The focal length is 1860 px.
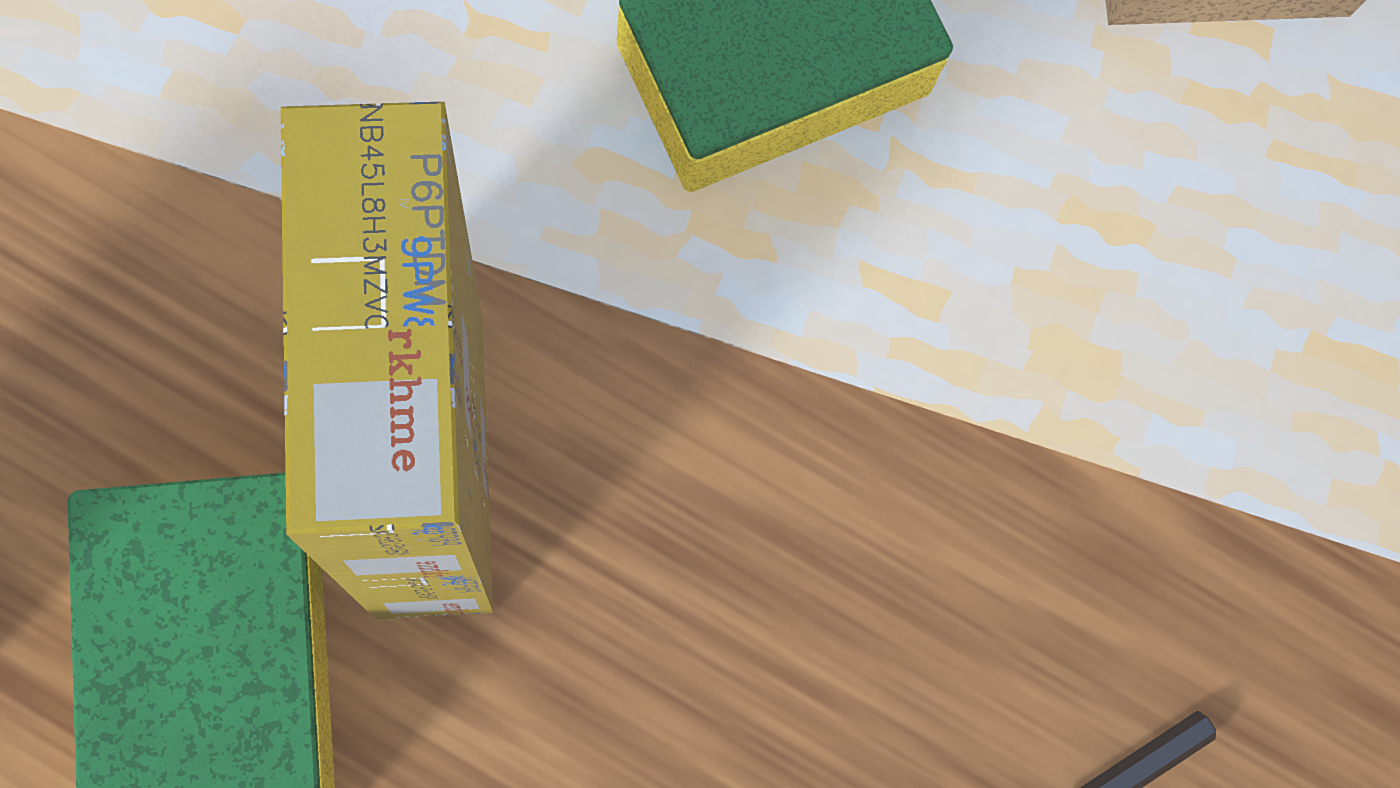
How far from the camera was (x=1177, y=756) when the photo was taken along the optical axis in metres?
0.55

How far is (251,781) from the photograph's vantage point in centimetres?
49.5

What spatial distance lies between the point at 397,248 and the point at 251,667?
168mm

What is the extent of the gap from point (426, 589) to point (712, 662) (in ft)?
0.35

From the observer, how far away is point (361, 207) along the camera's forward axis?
385 mm

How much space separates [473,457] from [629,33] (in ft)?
0.54

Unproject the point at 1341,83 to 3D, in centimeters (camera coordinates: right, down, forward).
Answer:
(20.8, -10.1, 60.2)

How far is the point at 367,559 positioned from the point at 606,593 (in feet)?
0.48

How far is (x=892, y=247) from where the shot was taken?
579 mm

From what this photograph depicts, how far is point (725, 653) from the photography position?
0.55 m

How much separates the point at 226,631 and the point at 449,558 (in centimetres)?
11.2

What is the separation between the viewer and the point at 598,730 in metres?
0.54

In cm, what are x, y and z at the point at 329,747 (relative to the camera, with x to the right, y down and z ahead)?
(-10.5, 10.1, 52.8)

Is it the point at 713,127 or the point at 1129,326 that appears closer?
the point at 713,127

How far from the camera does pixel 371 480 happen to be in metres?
0.37

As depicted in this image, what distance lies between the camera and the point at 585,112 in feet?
1.91

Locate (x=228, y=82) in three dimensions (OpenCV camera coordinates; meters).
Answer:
(-0.146, -0.097, 0.576)

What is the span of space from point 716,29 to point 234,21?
153 mm

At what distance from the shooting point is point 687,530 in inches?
21.95
